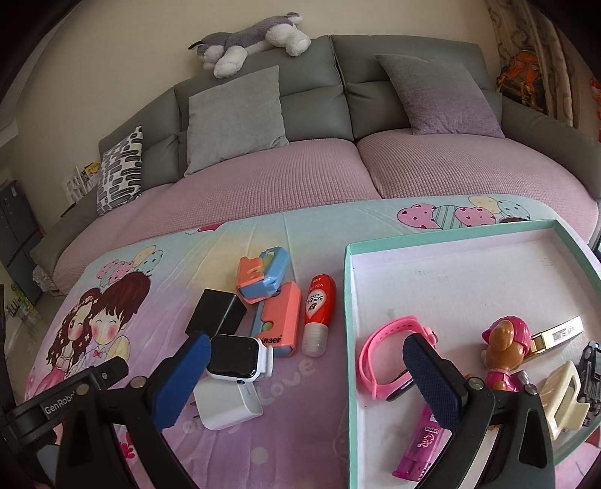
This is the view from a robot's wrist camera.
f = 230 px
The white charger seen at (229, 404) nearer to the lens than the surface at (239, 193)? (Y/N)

Y.

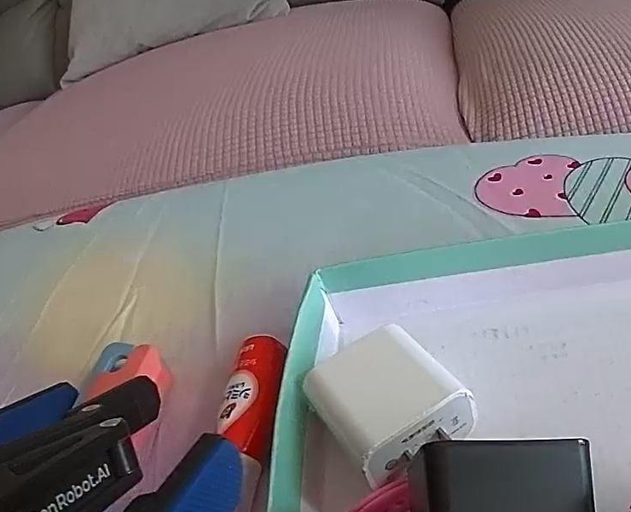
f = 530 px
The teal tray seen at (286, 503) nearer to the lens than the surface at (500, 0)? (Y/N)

Y.

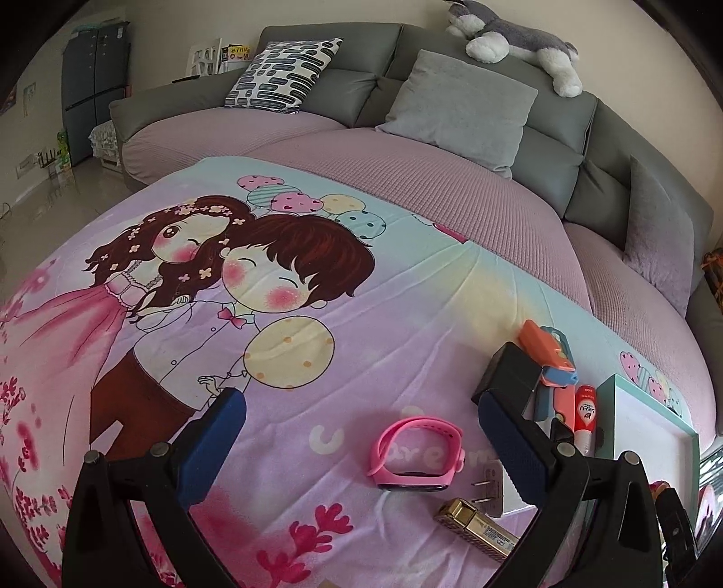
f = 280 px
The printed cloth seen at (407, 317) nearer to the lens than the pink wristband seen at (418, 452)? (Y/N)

N.

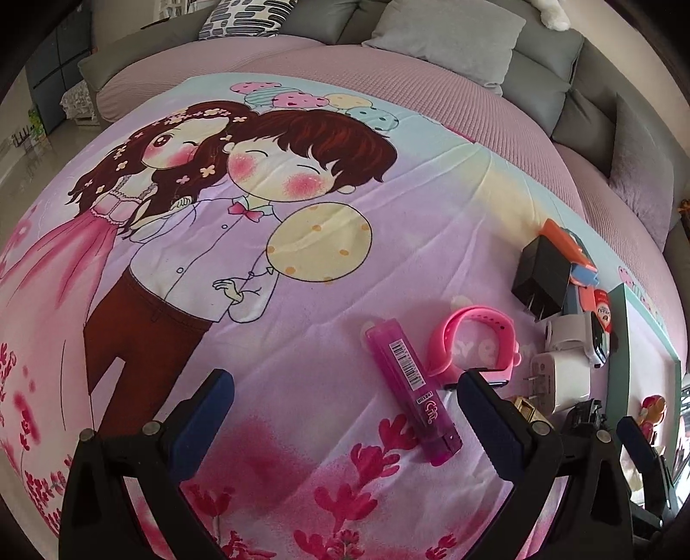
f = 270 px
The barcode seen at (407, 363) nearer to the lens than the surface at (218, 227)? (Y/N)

Y.

